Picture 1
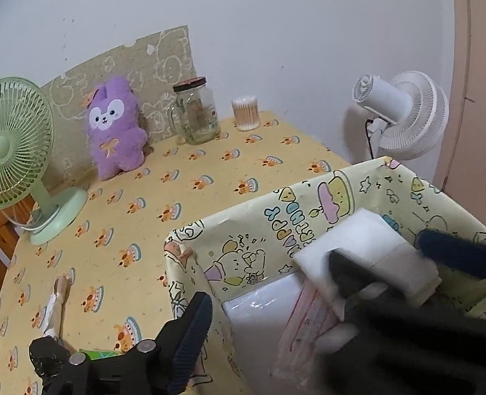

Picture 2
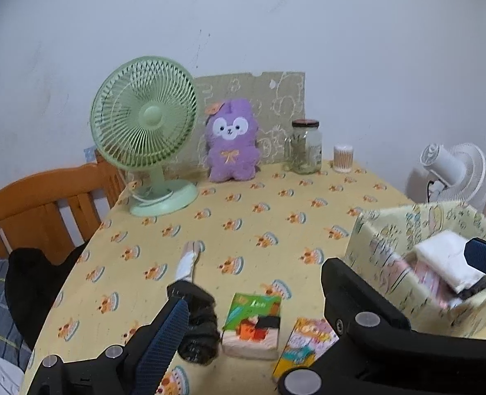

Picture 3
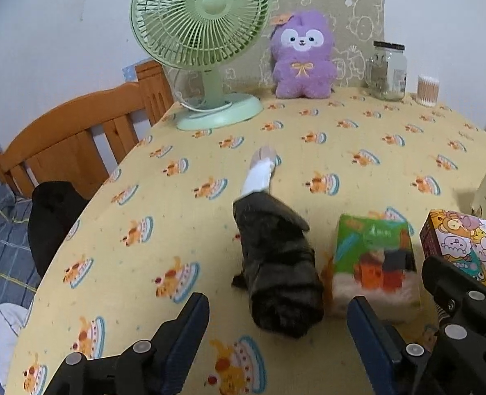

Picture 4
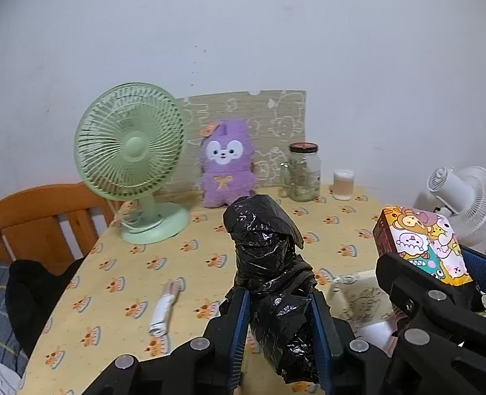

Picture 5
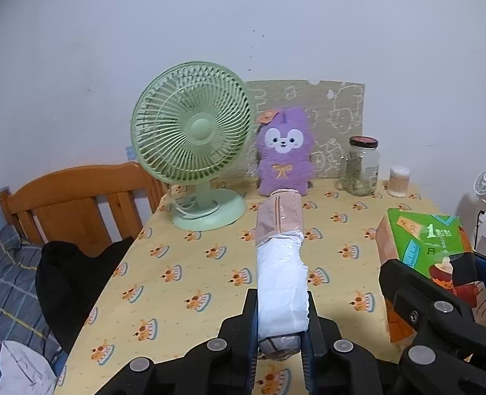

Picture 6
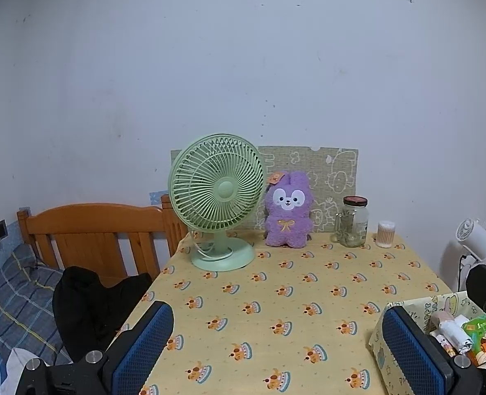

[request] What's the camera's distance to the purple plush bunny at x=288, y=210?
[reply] 27.4 inches
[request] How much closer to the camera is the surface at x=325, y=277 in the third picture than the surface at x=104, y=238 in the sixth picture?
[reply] 28.0 inches
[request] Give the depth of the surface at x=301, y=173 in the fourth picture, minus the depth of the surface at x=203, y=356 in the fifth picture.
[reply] 21.3 inches
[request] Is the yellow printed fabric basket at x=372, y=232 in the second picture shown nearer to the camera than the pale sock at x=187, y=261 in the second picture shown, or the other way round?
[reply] the yellow printed fabric basket
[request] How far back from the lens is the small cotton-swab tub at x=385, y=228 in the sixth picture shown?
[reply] 25.6 inches
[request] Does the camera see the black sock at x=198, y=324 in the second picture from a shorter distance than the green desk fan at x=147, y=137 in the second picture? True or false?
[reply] true
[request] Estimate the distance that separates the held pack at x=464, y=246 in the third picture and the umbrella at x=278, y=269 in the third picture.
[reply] 4.1 inches
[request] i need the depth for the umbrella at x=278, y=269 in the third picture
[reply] 5.2 inches
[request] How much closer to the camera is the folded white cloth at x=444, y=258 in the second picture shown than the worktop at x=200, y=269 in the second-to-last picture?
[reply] 7.6 inches
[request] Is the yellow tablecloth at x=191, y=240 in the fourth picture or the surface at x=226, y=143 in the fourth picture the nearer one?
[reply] the yellow tablecloth at x=191, y=240 in the fourth picture
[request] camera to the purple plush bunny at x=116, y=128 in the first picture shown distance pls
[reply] 18.9 inches
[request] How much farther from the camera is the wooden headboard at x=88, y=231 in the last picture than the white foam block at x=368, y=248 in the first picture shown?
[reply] 28.2 inches
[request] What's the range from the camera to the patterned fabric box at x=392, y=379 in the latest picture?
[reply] 8.3 inches
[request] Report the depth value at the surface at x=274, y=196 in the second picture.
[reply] 21.5 inches
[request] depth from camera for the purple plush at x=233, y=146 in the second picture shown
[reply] 24.6 inches
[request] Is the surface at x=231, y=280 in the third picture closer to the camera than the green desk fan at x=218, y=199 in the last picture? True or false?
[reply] true
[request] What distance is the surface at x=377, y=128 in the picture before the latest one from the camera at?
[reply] 24.5 inches
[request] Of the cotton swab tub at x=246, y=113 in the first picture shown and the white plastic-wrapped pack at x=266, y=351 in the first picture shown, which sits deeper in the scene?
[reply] the cotton swab tub
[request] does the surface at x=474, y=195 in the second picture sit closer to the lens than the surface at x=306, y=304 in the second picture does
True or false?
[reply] false
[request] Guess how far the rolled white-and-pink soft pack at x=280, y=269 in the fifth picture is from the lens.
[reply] 4.2 inches
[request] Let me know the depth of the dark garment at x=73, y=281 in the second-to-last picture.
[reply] 25.1 inches
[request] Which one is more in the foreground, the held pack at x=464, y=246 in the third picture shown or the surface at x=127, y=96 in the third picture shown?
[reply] the held pack at x=464, y=246 in the third picture shown
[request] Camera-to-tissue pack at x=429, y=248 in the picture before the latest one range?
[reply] 3.9 inches
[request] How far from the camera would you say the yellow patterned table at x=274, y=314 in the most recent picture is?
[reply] 17.0 inches
